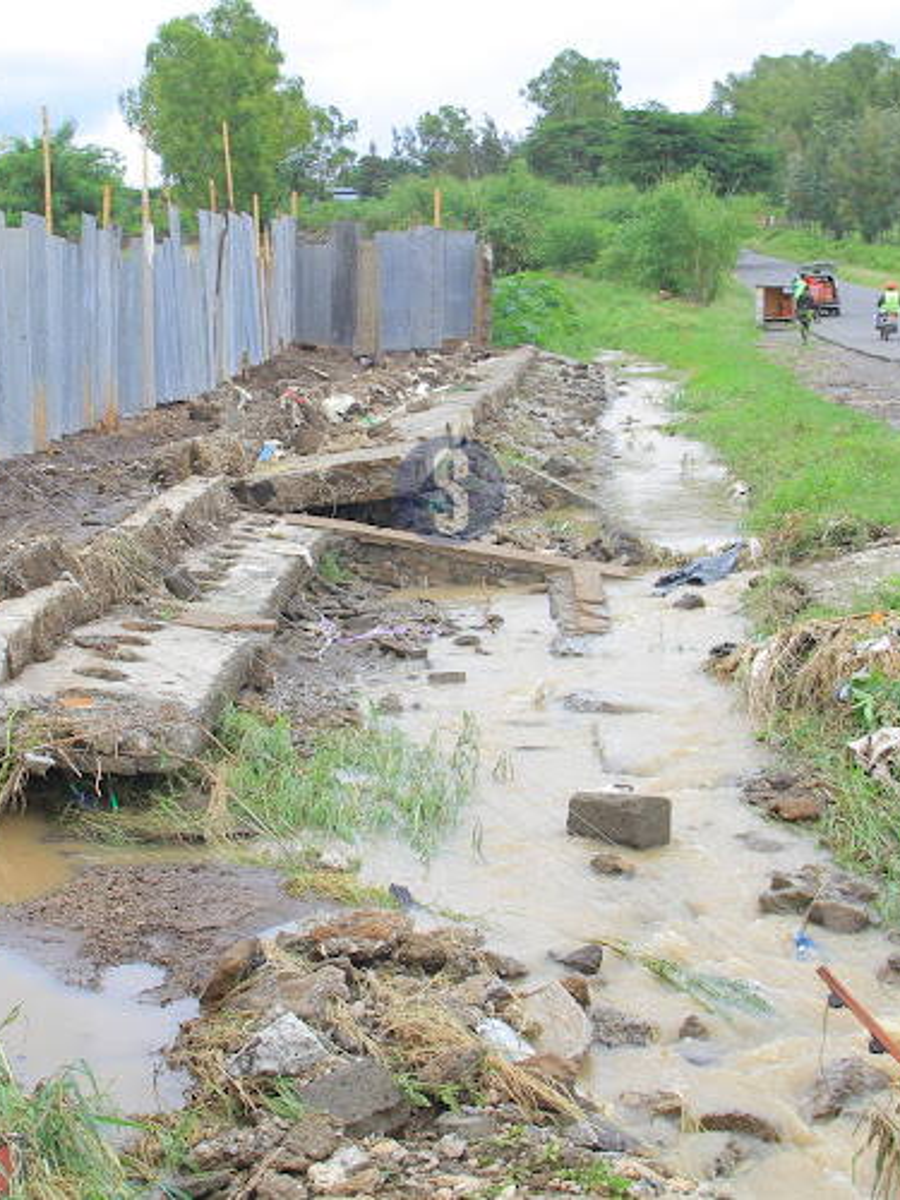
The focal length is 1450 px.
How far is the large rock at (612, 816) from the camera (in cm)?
519.1
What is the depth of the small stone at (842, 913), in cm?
452.0
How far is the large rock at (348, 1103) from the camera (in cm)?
319.7
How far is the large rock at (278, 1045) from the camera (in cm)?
336.5
